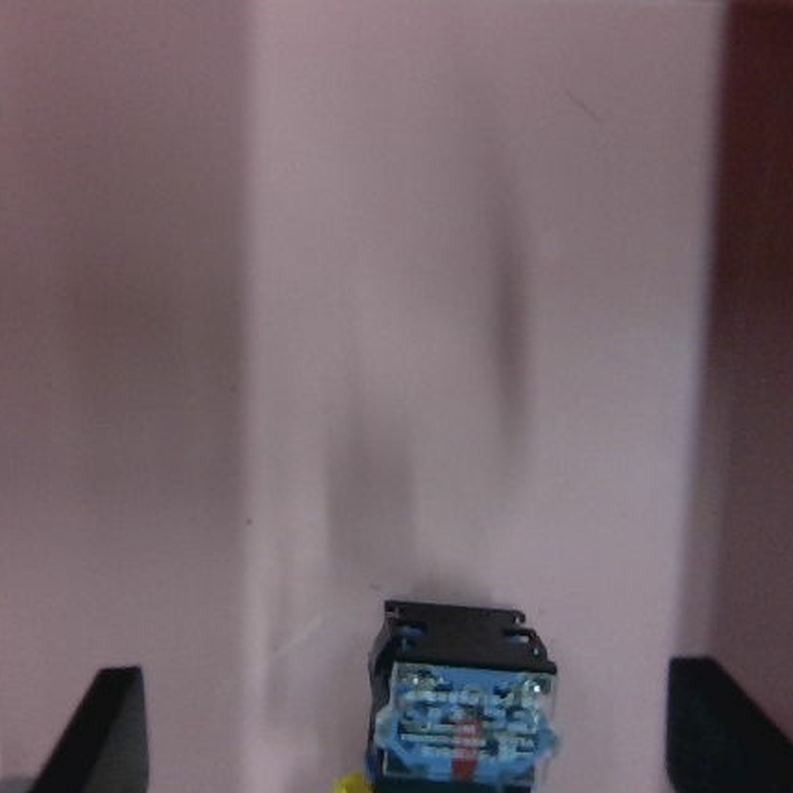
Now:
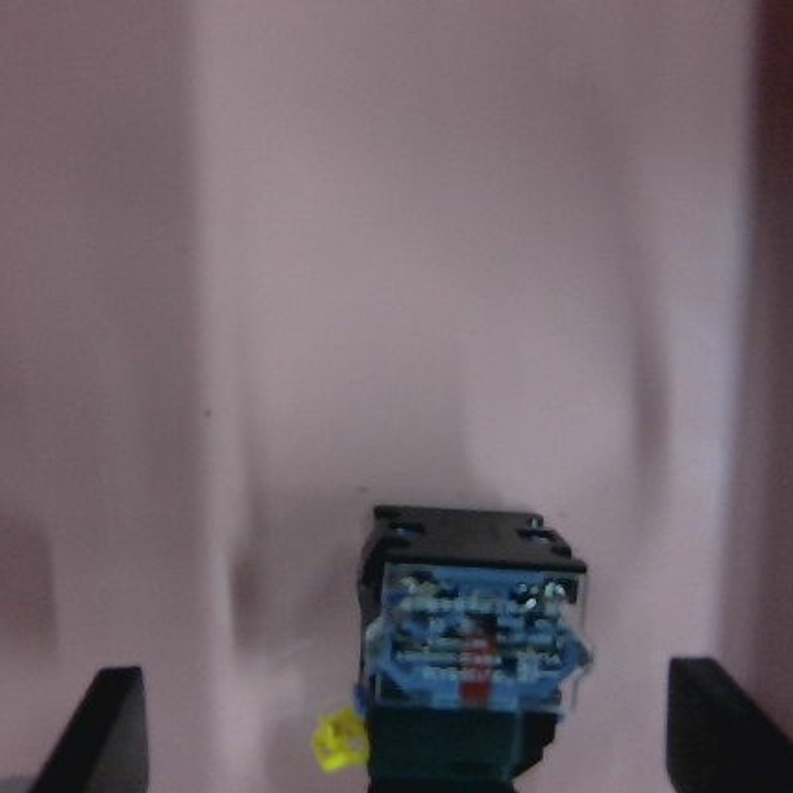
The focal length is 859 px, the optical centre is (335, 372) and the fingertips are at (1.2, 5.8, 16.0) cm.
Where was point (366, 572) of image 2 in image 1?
[378, 663]
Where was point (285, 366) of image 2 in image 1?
[314, 485]
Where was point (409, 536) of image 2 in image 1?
[414, 637]
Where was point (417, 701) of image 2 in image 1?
[416, 774]
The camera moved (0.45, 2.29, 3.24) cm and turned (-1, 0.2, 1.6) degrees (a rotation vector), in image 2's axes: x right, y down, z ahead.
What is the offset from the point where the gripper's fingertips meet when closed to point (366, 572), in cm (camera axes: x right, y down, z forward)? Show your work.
In image 1: (378, 663)
Lens distortion: small
Corrected for the turn = (378, 663) rotated by (1, -0.2, -1.6) degrees = (383, 645)
Parallax in y = 645 - 572 = 73 px
Pixels from centre = 645 - 372 = 273 px
Depth = (focal length · move down - pixels from centre · move ahead) / parallax = (859 · 2.29 - 273 · 3.24) / 73 = (1967.11 - 884.52) / 73 = 1082.59 / 73 = 14.8 cm
Right of the camera = (x - centre x) · depth / focal length = (366 - 335) · 14.8 / 859 = 0.5 cm
Down from the camera = (y - centre y) · depth / focal length = (572 - 372) · 14.8 / 859 = 3.4 cm
From the fingertips = (right, down, depth) - fingertips = (0.5, 3.4, 14.8) - (1.2, 5.8, 16.0) = (-0.7, -2.4, -1.2) cm
Would the fingertips close on that exact spot? no
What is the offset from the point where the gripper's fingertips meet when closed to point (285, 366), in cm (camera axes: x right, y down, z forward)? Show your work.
In image 1: (314, 485)
Lens distortion: small
Corrected for the turn = (314, 485) rotated by (1, -0.2, -1.6) degrees = (314, 470)
Parallax in y = 470 - 366 = 104 px
Pixels from centre = 470 - 372 = 98 px
Depth = (focal length · move down - pixels from centre · move ahead) / parallax = (859 · 2.29 - 98 · 3.24) / 104 = (1967.11 - 317.52) / 104 = 1649.59 / 104 = 15.9 cm
Right of the camera = (x - centre x) · depth / focal length = (285 - 335) · 15.9 / 859 = -0.9 cm
Down from the camera = (y - centre y) · depth / focal length = (366 - 372) · 15.9 / 859 = -0.1 cm
From the fingertips = (right, down, depth) - fingertips = (-0.9, -0.1, 15.9) - (1.2, 5.8, 16.0) = (-2.1, -5.9, -0.1) cm
Would the fingertips close on that exact spot? no
